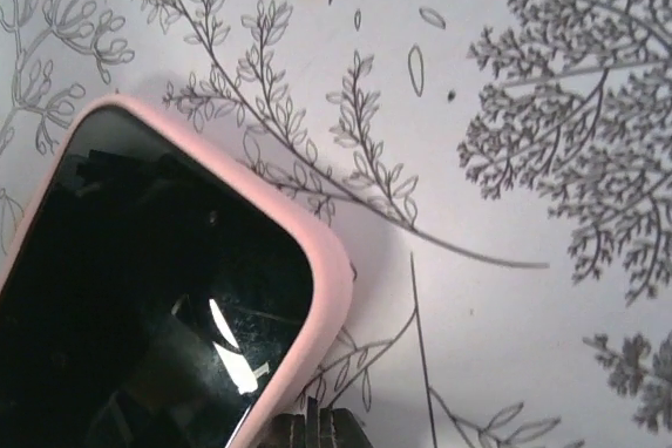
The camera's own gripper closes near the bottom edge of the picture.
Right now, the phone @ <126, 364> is 4 centimetres from the gripper tips.
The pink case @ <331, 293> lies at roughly 9 centimetres from the camera.
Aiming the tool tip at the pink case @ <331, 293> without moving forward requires 0 centimetres to the right and 3 centimetres up.
